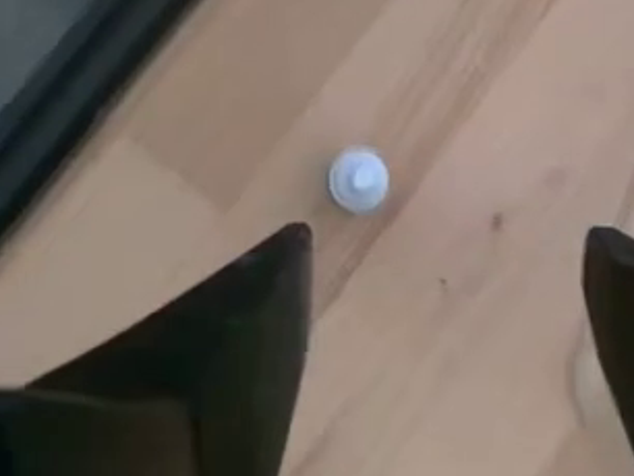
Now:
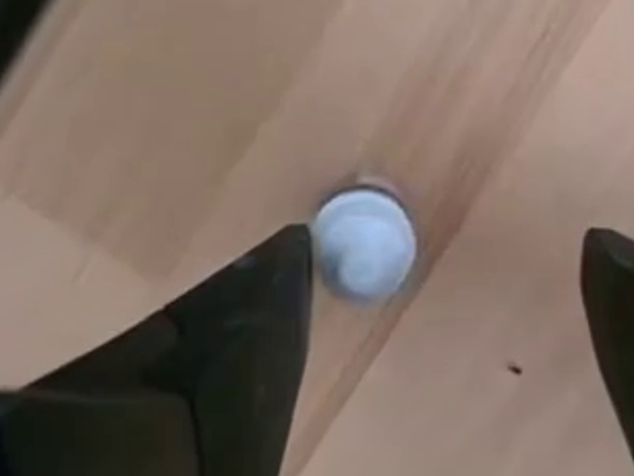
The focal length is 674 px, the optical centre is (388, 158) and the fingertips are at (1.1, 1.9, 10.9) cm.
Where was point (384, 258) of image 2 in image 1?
[373, 187]
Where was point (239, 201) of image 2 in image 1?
[280, 164]
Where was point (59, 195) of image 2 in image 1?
[166, 152]
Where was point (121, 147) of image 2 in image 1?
[207, 127]
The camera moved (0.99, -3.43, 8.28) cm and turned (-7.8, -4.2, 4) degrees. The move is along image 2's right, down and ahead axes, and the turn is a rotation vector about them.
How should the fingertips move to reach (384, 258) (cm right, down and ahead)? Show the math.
In image 1: (373, 187)
Lens distortion: small
Without the rotation = (373, 187) rotated by (7.8, 4.2, -4) degrees = (421, 94)
Parallax in y = 94 - 258 = -164 px
Pixels from centre = 94 - 158 = -64 px
Depth = (focal length × move down - pixels from centre × move ahead) / parallax = (674 × (-3.43) - (-64) × 8.28) / (-164) = (-2311.82 - (-529.92)) / (-164) = -1781.9 / (-164) = 10.9 cm
Right of the camera = (x - centre x) × depth / focal length = (384 - 388) × 10.9 / 674 = -0.1 cm
Down from the camera = (y - centre y) × depth / focal length = (258 - 158) × 10.9 / 674 = 1.6 cm
Offset = (right, down, depth) - fingertips = (-0.1, 1.6, 10.9) - (1.1, 1.9, 10.9) = (-1.2, -0.3, 0.0) cm
Would the fingertips close on that exact spot? yes
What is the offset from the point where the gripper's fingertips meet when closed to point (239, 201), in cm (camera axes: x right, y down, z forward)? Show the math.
In image 1: (280, 164)
Lens distortion: small
Without the rotation = (280, 164) rotated by (7.8, 4.2, -4) degrees = (327, 78)
Parallax in y = 78 - 201 = -123 px
Pixels from centre = 78 - 158 = -80 px
Depth = (focal length × move down - pixels from centre × move ahead) / parallax = (674 × (-3.43) - (-80) × 8.28) / (-123) = (-2311.82 - (-662.4)) / (-123) = -1649.42 / (-123) = 13.4 cm
Right of the camera = (x - centre x) × depth / focal length = (239 - 388) × 13.4 / 674 = -3.0 cm
Down from the camera = (y - centre y) × depth / focal length = (201 - 158) × 13.4 / 674 = 0.9 cm
Offset = (right, down, depth) - fingertips = (-3.0, 0.9, 13.4) - (1.1, 1.9, 10.9) = (-4.1, -1.0, 2.5) cm
Would the fingertips close on that exact spot? no
